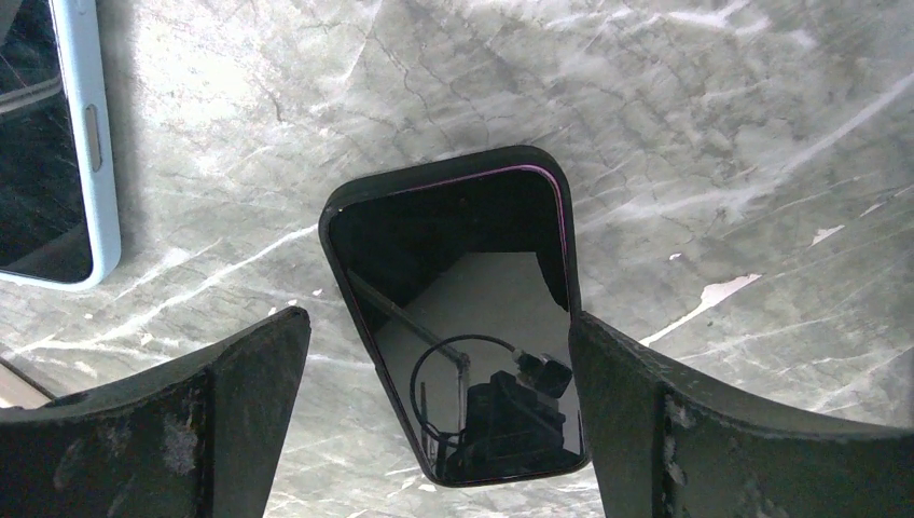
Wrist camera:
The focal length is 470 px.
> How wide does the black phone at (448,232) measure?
8 centimeters
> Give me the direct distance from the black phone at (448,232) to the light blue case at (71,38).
10 centimeters
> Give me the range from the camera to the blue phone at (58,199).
13 centimeters
